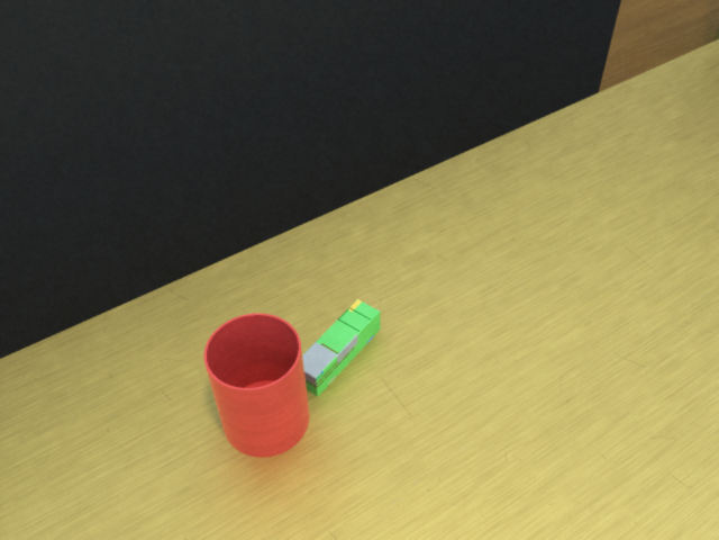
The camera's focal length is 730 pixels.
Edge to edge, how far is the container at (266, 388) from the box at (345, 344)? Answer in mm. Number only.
7

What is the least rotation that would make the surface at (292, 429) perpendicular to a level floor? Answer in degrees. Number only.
0

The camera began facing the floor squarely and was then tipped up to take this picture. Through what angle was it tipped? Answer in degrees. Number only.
44

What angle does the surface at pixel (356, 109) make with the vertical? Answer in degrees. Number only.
0

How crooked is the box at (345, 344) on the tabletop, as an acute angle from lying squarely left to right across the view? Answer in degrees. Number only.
53

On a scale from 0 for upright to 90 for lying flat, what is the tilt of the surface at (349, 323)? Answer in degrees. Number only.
90

